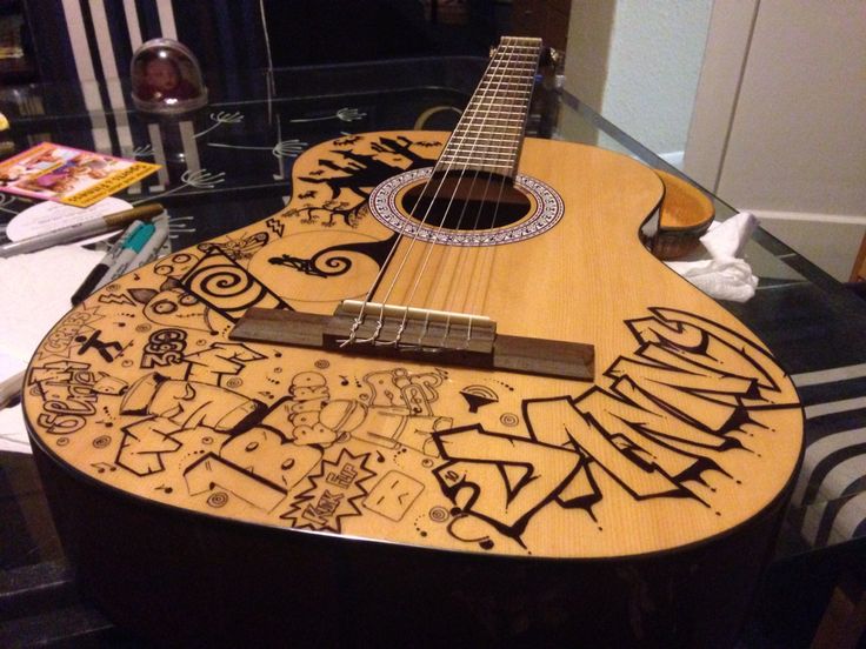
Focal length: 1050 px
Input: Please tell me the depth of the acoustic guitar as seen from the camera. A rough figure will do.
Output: Close to 0.52 m.
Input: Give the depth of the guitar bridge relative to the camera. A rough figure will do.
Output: That's 0.55 m.
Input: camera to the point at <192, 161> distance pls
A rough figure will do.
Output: About 0.82 m from the camera.
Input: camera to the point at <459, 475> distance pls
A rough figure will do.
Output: 0.49 m from the camera.
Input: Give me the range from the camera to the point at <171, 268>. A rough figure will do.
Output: Roughly 0.61 m.
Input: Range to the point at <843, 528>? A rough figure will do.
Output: I'd say 0.57 m.
